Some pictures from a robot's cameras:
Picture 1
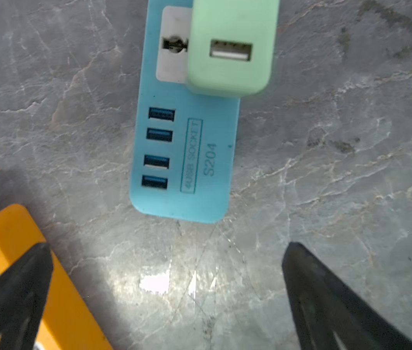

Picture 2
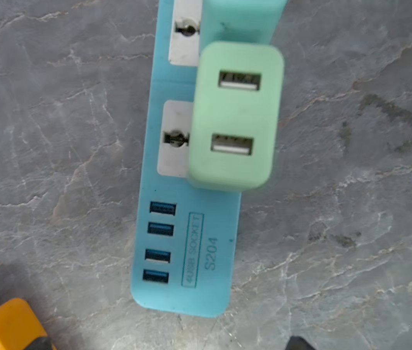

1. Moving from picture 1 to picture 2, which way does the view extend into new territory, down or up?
Up.
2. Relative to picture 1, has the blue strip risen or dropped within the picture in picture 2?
Dropped.
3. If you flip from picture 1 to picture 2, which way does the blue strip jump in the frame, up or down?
Down.
